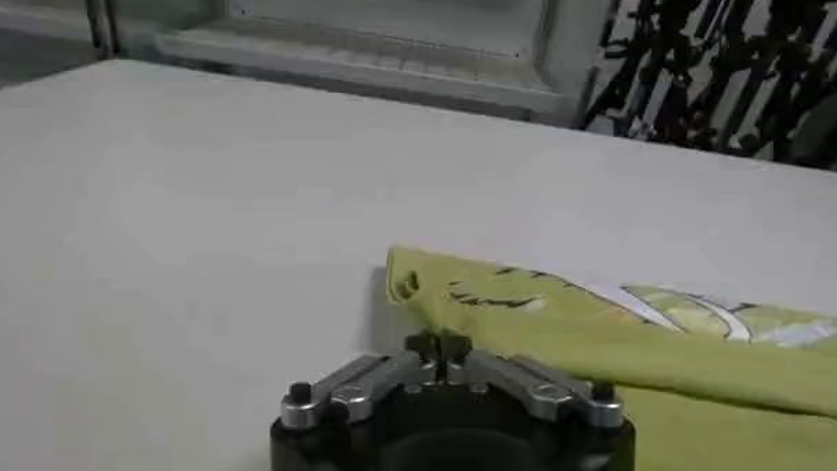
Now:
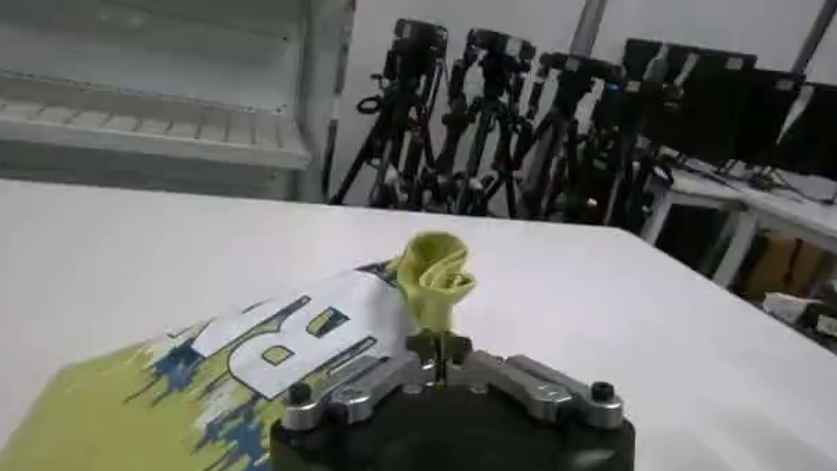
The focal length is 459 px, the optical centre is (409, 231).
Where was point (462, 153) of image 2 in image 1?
[725, 105]
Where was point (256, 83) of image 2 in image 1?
[499, 28]
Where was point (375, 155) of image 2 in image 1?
[612, 105]
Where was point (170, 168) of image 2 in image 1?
hidden
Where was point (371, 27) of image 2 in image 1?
out of view
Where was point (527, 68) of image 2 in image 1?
out of view
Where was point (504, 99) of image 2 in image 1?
[794, 38]
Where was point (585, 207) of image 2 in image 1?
out of view
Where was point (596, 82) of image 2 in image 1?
out of view
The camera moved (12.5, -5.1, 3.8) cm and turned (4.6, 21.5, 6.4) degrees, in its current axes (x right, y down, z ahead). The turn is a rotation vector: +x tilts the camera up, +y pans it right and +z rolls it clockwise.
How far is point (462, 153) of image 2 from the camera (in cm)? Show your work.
In image 1: (725, 105)
Lens distortion: small
With the camera's turn undone = (725, 105) rotated by (-4.6, -21.5, -6.4) degrees = (502, 140)
Shift in x = 502 − 462 = 40 px
Pixels from centre = 502 − 409 = 93 px
Depth = (focal length × move right − pixels from centre × move ahead) / shift = (459 × 12.5 − 93 × 3.8) / 40 = (5737.5 − 353.4) / 40 = 5384.1 / 40 = 134.6 cm
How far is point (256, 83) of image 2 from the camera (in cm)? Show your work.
In image 1: (499, 28)
Lens distortion: small
With the camera's turn undone = (499, 28) rotated by (-4.6, -21.5, -6.4) degrees = (304, 71)
Shift in x = 304 − 256 = 48 px
Pixels from centre = 304 − 409 = -105 px
Depth = (focal length × move right − pixels from centre × move ahead) / shift = (459 × 12.5 − (-105) × 3.8) / 48 = (5737.5 − (-399)) / 48 = 6136.5 / 48 = 127.8 cm
